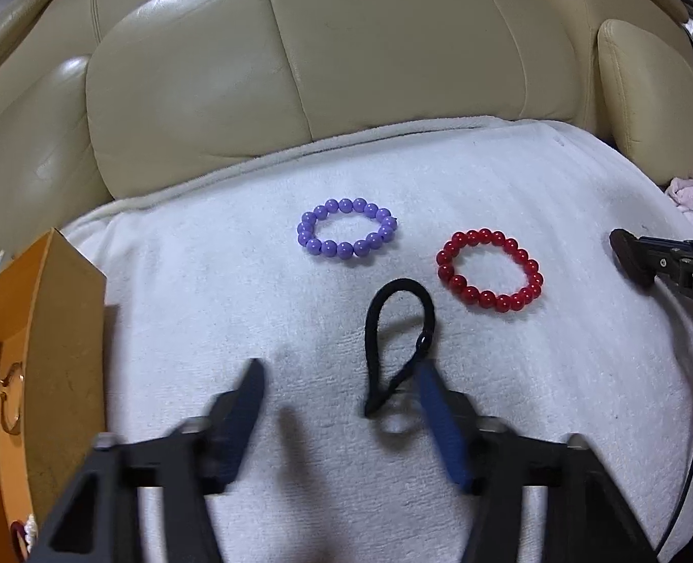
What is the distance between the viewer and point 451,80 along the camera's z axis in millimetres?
261

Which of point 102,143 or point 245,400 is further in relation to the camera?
point 102,143

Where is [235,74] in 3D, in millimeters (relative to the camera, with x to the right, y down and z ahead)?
(-99, -188, 224)

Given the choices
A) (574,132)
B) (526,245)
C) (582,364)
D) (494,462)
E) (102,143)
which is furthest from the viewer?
(574,132)

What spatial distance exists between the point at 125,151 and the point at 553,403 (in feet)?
1.324

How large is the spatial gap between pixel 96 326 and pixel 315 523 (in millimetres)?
169

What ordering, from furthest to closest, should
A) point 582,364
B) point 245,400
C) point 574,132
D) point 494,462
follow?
point 574,132 > point 582,364 > point 245,400 > point 494,462

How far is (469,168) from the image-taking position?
229 mm

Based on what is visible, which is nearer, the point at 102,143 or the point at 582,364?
the point at 582,364

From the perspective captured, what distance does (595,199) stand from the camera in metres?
0.198

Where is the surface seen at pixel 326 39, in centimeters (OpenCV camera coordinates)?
(-1.7, -22.0, 22.1)

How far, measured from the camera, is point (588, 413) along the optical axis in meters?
0.110

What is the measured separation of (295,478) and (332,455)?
0.019 m

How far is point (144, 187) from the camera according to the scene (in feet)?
0.861

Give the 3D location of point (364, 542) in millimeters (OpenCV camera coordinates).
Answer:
(8, 105, 92)

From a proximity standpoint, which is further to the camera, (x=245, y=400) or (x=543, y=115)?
(x=543, y=115)

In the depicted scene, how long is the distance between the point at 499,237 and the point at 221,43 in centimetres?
28.8

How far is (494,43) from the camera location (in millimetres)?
249

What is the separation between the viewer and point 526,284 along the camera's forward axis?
0.519 ft

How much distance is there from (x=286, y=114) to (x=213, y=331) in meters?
0.199

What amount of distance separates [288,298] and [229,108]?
0.195 metres

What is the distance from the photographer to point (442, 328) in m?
0.146

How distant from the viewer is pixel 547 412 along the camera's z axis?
4.51 inches
